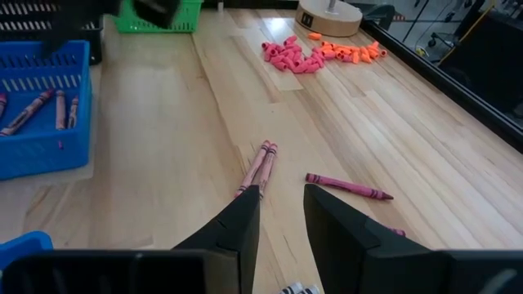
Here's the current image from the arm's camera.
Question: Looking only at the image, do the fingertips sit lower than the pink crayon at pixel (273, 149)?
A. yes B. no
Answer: A

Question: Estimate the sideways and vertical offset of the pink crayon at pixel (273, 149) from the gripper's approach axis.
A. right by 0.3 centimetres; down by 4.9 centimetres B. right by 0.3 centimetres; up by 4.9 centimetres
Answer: A

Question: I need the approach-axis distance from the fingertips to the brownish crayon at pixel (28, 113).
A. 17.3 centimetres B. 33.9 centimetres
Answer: A

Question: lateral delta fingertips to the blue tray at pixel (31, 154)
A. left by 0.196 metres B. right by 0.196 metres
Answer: A

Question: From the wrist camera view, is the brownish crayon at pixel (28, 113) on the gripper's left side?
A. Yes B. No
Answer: A

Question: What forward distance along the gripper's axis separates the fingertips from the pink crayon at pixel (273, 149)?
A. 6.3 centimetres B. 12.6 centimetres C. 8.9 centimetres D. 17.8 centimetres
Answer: D

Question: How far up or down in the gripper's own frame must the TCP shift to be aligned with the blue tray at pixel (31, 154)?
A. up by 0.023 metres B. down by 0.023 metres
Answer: B

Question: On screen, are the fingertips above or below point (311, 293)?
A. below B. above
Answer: B

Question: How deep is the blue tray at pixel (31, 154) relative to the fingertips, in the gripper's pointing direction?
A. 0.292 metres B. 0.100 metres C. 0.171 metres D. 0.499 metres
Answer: B

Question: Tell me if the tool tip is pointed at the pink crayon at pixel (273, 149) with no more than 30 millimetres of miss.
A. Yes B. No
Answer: B

